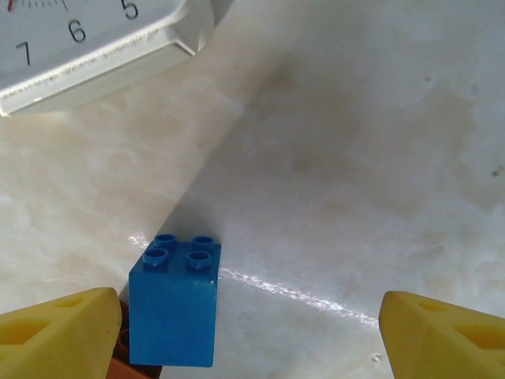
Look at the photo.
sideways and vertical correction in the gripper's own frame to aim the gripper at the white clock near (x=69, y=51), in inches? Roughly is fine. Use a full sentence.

In the gripper's frame, pointing the fingers straight at the white clock near (x=69, y=51) calls for a shift of 2 inches to the left and 3 inches up.

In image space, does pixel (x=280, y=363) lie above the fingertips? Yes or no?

No.

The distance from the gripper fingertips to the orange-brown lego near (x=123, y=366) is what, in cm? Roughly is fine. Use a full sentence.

The distance from the fingertips to the orange-brown lego near (x=123, y=366) is 6 centimeters.

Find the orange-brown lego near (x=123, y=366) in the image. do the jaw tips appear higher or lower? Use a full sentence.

The jaw tips are higher in the image.

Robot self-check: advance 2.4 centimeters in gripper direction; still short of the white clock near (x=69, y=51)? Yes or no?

yes

